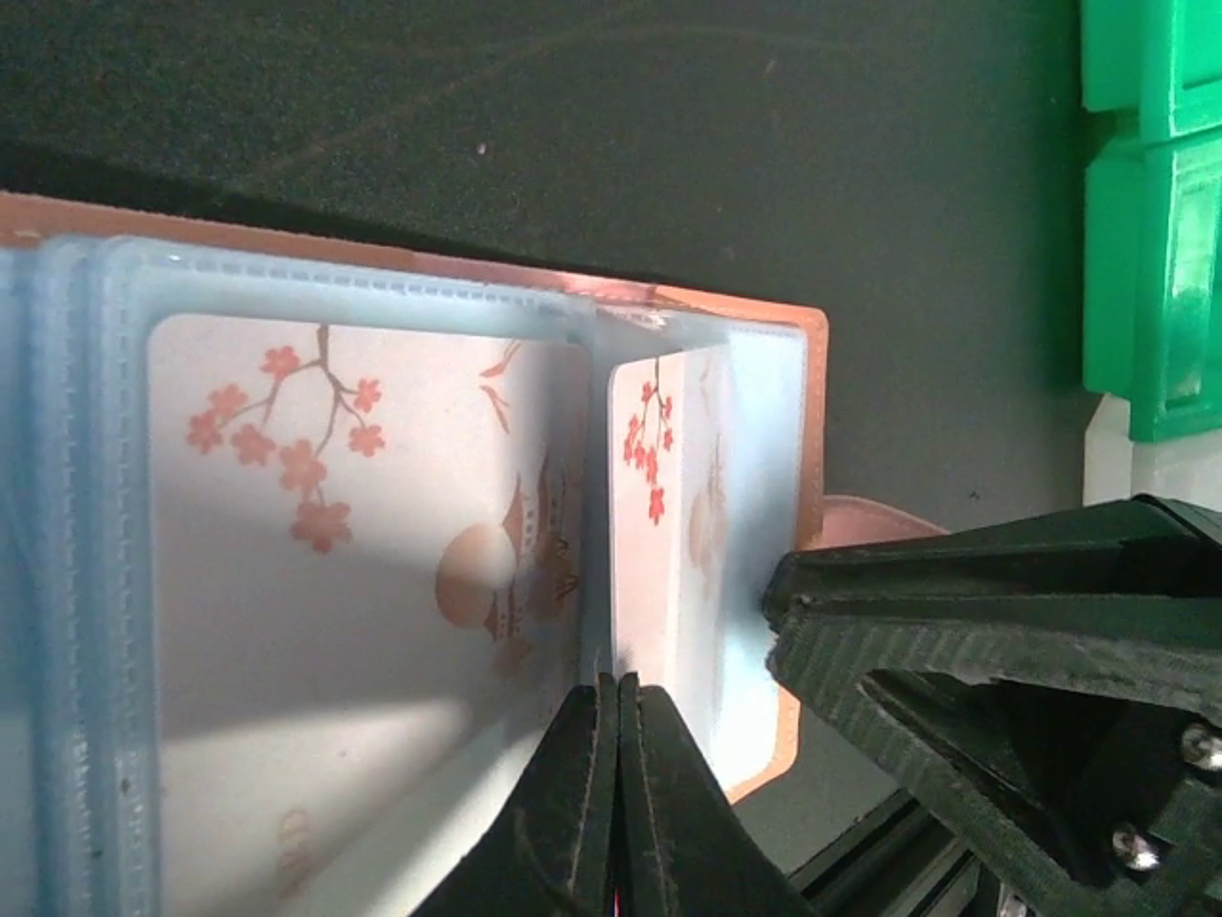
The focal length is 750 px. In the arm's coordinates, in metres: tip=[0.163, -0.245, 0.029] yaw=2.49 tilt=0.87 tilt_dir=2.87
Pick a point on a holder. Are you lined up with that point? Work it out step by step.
Holder: pixel (812, 383)
Going straight down, the gripper lands at: (563, 697)
Gap right in the picture ≈ 0.074 m
Gap up in the picture ≈ 0.040 m
Picture right, in the arm's axes = (cos(yaw), sin(yaw)) = (cos(2.49), sin(2.49)) = (-0.795, 0.606)
Picture up, in the arm's axes = (-sin(yaw), cos(yaw)) = (-0.606, -0.795)
Move = gap right × picture right + gap up × picture up = 0.074 × (-0.795, 0.606) + 0.040 × (-0.606, -0.795) = (-0.083, 0.013) m
Target = tip + move = (0.163, -0.245) + (-0.083, 0.013) = (0.080, -0.232) m
Distance to move = √((-0.083)² + 0.013²) = 0.084 m
Lined up (within 0.02 m)? 0.084 ≥ 0.02, so no
